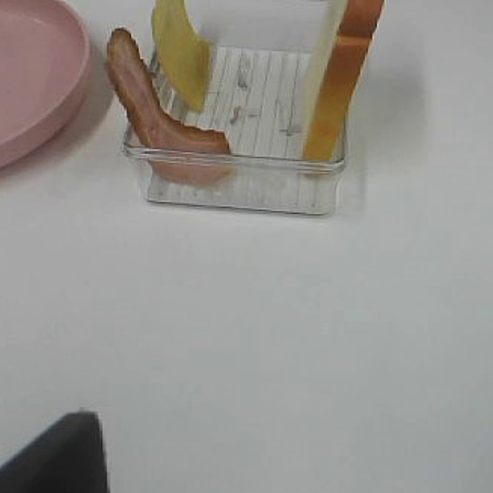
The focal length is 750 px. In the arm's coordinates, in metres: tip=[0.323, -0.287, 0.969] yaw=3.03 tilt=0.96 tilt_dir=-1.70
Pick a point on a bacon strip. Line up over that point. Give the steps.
Bacon strip: at (159, 131)
Where the gripper would land: below the picture
Error right in the picture ≈ -0.077 m
Error up in the picture ≈ 0.281 m
Picture right, in the arm's axes = (cos(yaw), sin(yaw)) = (cos(3.03), sin(3.03)) = (-0.994, 0.111)
Picture up, in the arm's axes = (-sin(yaw), cos(yaw)) = (-0.111, -0.994)
Move = error right × picture right + error up × picture up = -0.077 × (-0.994, 0.111) + 0.281 × (-0.111, -0.994) = (0.045, -0.288) m
Goal = tip + move = (0.323, -0.287) + (0.045, -0.288) = (0.368, -0.575) m
Distance to move = √(0.045² + (-0.288)²) = 0.291 m
Lined up to begin with (within 0.02 m)? 0.291 ≥ 0.02, so no
